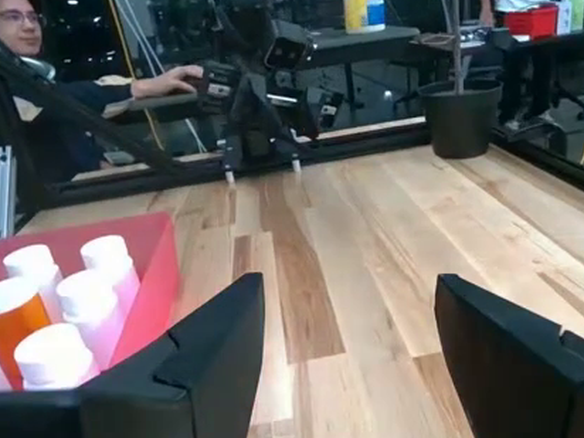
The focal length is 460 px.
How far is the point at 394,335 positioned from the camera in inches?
13.80

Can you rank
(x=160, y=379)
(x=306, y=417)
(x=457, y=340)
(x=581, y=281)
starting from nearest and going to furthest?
(x=160, y=379) → (x=457, y=340) → (x=306, y=417) → (x=581, y=281)

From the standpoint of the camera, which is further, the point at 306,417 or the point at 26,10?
the point at 26,10

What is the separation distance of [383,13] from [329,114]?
795 millimetres

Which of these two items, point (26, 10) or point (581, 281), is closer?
point (581, 281)

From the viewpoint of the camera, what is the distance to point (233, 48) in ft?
1.926

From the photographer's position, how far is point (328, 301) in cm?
40.4

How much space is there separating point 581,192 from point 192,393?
22.52 inches

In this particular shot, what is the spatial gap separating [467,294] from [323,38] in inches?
50.64

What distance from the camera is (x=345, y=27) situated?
1.287 meters

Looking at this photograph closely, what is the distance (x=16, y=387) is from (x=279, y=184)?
42.8cm

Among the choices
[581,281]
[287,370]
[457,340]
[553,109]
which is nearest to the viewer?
[457,340]

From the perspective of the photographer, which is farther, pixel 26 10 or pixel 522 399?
pixel 26 10

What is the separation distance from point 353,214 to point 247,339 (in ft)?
1.573

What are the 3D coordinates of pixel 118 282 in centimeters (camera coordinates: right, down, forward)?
(-13.7, 5.0, 37.0)

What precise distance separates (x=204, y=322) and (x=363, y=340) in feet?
0.949

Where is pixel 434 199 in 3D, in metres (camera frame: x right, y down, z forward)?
(0.176, -0.025, 0.561)

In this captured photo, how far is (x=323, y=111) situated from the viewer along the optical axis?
0.598 metres

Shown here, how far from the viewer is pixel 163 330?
40.1 cm

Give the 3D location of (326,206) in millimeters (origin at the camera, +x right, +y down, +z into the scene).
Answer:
(45, -17, 594)

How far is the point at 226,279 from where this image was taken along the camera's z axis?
1.526ft

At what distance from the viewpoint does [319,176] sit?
701 millimetres

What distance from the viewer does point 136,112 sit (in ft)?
4.071
